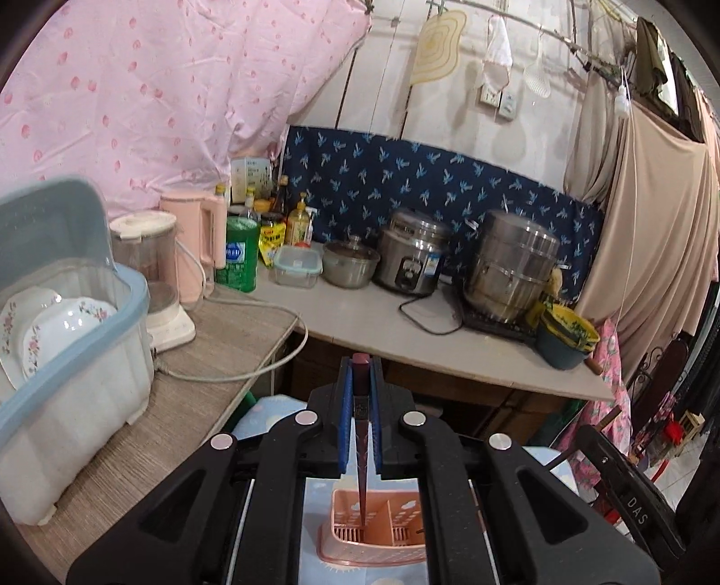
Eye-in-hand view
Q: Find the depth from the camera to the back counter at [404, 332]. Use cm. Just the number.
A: 72.3
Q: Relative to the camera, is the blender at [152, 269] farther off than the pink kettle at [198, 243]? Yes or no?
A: No
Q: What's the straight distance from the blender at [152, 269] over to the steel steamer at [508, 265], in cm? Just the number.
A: 87.0
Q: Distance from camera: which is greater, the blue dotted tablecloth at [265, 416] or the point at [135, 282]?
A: blue dotted tablecloth at [265, 416]
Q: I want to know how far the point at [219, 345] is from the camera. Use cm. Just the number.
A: 47.0
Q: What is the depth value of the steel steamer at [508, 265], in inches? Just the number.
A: 28.6
